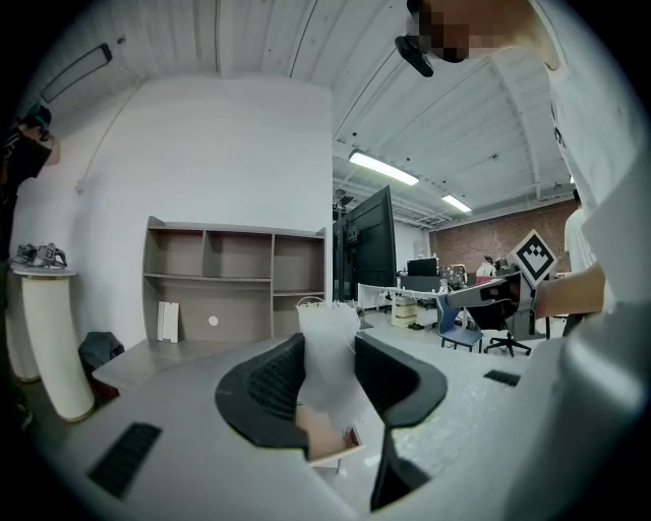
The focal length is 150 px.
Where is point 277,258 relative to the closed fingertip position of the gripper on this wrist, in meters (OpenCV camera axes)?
(-0.270, -0.051, 0.677)

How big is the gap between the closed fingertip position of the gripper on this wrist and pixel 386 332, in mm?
2931

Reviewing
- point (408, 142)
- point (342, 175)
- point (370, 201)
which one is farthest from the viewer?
point (342, 175)

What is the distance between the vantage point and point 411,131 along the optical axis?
5.082 ft

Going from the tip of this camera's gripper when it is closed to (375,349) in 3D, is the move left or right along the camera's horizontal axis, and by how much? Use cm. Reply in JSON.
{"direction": "right", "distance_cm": 1.8}

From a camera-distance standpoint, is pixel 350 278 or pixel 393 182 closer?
pixel 350 278

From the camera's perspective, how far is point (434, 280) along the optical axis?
2046 mm

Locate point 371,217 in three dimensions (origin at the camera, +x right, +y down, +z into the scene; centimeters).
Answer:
(34.5, -31.8, 113.2)

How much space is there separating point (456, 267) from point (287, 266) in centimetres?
242.3

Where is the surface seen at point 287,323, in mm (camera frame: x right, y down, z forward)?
(-214, 350, 780)

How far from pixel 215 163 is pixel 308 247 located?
74.3cm

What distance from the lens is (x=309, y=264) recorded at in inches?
33.57

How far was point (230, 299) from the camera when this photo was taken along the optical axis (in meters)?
0.685

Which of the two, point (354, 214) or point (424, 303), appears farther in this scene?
point (424, 303)

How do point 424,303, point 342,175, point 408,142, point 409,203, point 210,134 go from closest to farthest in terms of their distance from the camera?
point 210,134 → point 408,142 → point 342,175 → point 409,203 → point 424,303

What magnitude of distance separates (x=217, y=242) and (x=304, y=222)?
1.577 feet

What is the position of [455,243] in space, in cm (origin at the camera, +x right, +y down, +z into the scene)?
(412.6, -47.7, 408.4)

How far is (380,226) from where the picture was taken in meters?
1.038

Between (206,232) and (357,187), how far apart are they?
283.0cm

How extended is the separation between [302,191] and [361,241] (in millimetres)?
635

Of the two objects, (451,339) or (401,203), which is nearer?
(451,339)

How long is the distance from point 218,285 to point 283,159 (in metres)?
0.814

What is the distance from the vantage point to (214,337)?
0.633 metres

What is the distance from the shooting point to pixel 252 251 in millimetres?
747

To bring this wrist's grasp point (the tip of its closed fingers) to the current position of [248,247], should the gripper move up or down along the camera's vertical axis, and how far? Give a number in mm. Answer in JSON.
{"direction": "up", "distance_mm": 109}

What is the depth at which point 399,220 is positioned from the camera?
4.194 meters

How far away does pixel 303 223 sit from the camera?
0.859 m
